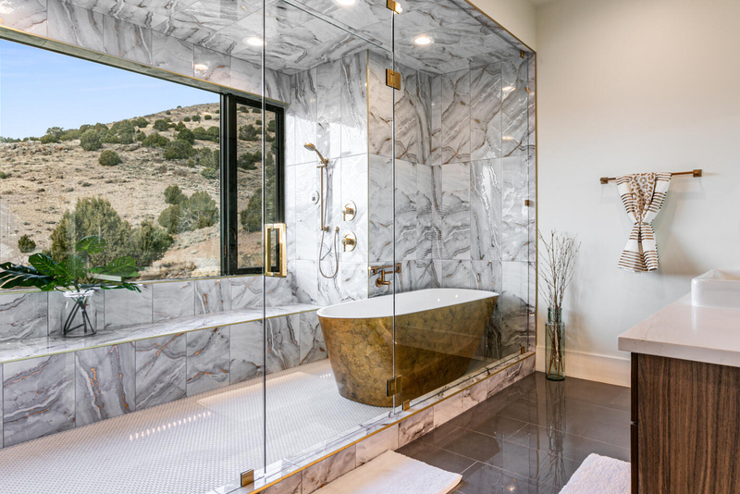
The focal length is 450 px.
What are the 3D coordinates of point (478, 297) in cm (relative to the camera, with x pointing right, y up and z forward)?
(78, -36, 316)

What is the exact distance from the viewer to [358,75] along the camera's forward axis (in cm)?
235

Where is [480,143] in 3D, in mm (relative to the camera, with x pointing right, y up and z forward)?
(795, 737, 3153)

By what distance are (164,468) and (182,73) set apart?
7.77ft

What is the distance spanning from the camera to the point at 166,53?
3063 mm

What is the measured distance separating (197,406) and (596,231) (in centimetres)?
301

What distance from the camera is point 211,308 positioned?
316cm

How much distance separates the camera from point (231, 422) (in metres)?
2.28

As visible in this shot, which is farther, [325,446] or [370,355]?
[370,355]

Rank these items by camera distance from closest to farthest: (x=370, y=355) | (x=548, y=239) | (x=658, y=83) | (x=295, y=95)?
(x=295, y=95), (x=370, y=355), (x=658, y=83), (x=548, y=239)

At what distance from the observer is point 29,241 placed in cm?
284

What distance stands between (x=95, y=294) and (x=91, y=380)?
1.80 ft

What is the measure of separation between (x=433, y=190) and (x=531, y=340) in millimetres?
1718

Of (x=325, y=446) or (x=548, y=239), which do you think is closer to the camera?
(x=325, y=446)

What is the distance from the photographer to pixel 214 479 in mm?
2037

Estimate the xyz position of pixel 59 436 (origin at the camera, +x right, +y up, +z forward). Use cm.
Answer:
(-166, -102, 261)

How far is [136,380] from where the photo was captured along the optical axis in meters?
2.85

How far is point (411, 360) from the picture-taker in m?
2.62

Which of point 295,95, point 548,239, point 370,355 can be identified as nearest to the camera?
point 295,95

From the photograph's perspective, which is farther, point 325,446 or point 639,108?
point 639,108

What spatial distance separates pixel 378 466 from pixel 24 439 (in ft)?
6.16

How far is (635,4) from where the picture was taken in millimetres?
3107

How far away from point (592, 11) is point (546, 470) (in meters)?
3.24
